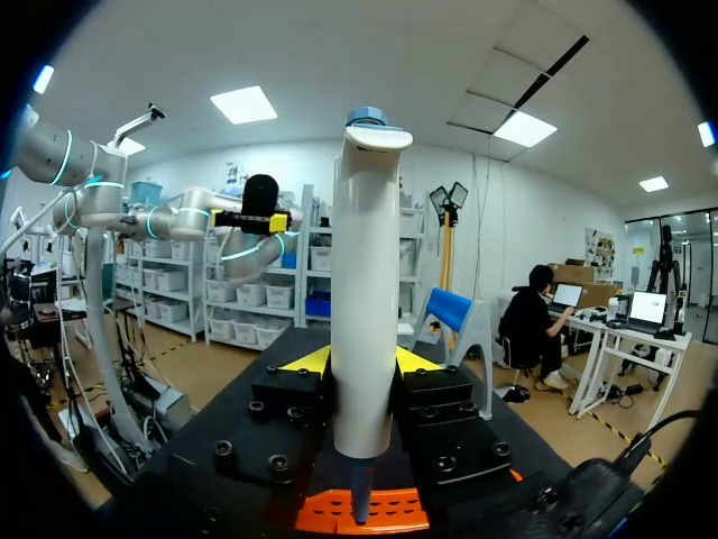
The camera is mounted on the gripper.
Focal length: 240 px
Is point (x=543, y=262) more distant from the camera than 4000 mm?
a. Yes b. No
b
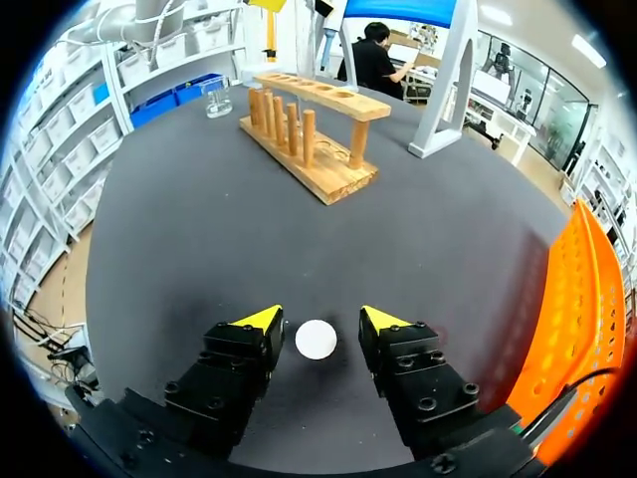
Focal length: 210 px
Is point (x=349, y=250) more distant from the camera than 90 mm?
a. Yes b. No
a
